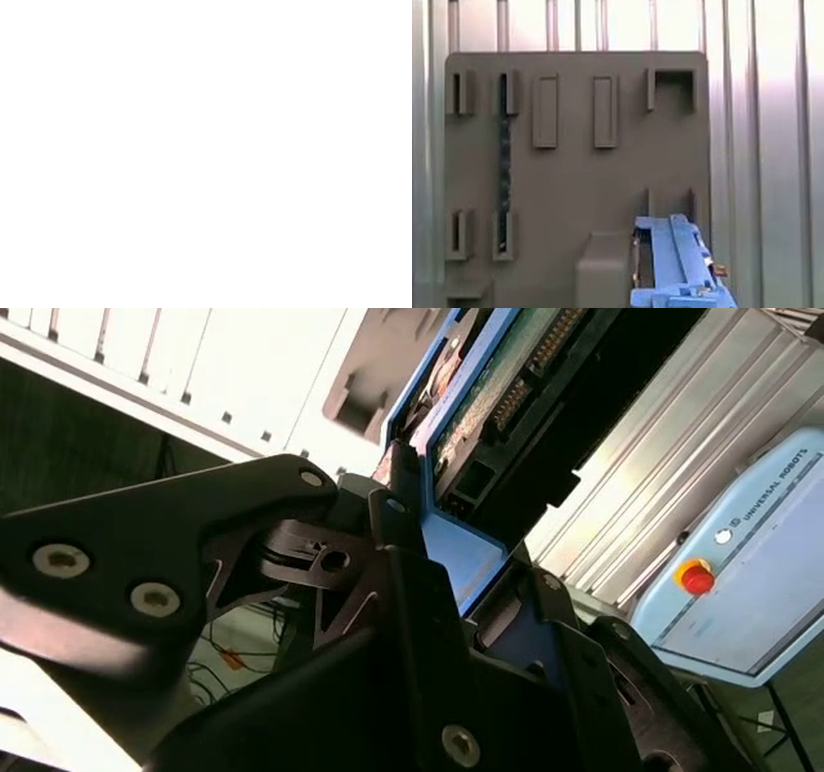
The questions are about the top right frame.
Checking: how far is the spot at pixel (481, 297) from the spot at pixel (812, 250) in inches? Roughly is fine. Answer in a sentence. The vector from the spot at pixel (481, 297) to the spot at pixel (812, 250) has a length of 10 inches.
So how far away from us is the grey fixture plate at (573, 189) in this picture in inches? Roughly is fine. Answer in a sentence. Looking through the camera, the grey fixture plate at (573, 189) is about 19 inches away.
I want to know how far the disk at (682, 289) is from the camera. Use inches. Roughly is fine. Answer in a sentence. From the viewpoint of this photo, the disk at (682, 289) is 7 inches away.
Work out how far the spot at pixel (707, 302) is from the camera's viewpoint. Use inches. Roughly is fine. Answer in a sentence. The camera's distance to the spot at pixel (707, 302) comes out to 6 inches.
